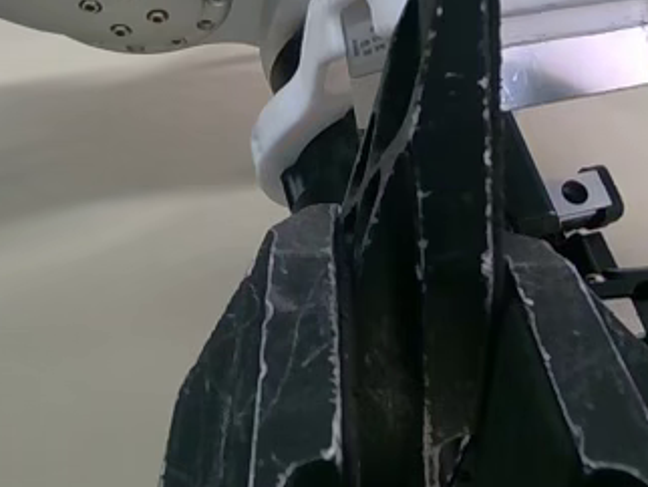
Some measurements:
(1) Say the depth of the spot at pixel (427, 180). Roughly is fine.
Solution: approximately 7 centimetres
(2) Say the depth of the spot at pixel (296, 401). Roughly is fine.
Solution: approximately 6 centimetres
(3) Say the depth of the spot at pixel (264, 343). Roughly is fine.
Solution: approximately 7 centimetres
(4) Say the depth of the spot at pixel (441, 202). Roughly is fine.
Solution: approximately 7 centimetres
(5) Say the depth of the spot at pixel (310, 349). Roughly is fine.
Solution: approximately 7 centimetres
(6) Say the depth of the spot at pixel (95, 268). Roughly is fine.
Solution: approximately 22 centimetres
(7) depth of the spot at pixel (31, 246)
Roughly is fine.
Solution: approximately 23 centimetres
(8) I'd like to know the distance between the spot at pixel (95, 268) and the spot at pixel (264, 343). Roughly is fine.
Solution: approximately 16 centimetres
